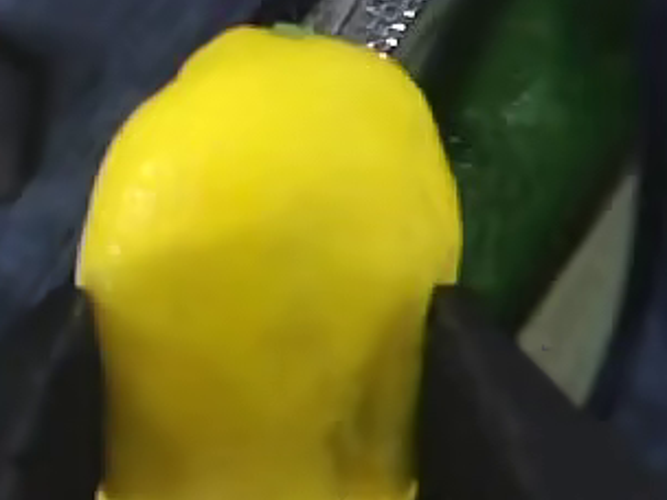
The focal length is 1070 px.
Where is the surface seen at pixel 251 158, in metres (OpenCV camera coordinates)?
(-0.008, -0.009, 0.101)

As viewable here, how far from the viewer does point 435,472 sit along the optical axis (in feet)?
0.358

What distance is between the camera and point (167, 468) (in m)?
0.109

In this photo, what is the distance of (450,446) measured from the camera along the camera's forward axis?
0.103m

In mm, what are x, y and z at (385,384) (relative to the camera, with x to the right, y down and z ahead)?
(5, 13, 109)

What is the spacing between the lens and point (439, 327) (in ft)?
0.355

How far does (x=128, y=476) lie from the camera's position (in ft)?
0.362

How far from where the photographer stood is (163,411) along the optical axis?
0.349ft

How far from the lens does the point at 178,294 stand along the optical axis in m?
0.102

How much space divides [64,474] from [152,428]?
0.038 feet

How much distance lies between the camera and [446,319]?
4.31 inches

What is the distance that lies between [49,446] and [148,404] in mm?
15

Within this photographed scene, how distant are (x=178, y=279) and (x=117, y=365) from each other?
0.038ft

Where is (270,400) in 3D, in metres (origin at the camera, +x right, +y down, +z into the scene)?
(-0.006, 0.015, 0.107)

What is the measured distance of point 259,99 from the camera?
0.103 meters
